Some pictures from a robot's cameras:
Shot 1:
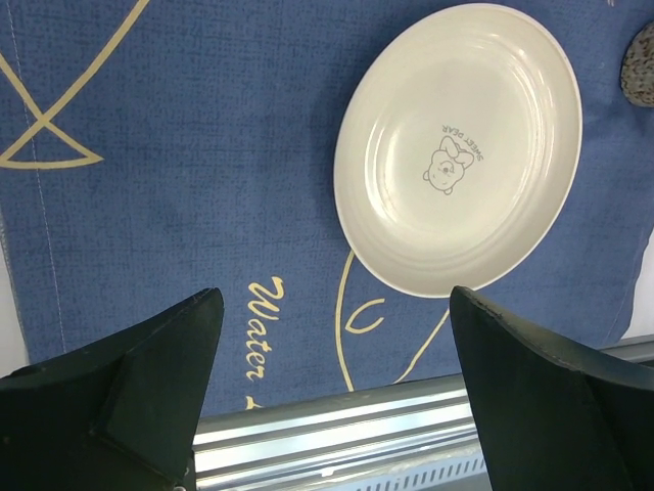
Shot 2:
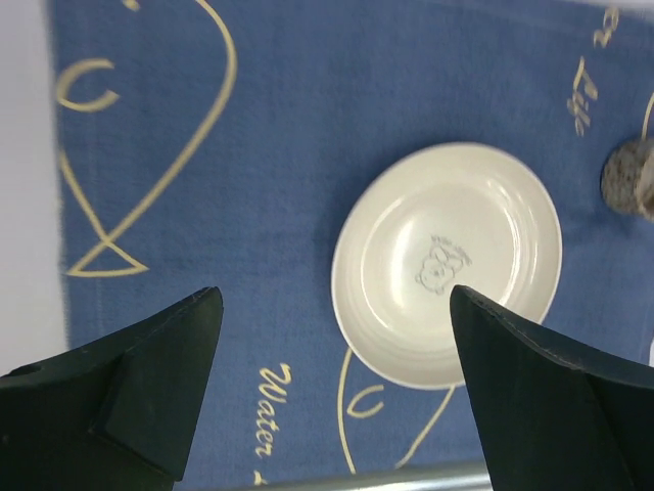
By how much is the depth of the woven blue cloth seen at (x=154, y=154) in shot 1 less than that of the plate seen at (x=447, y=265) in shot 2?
10.4 centimetres
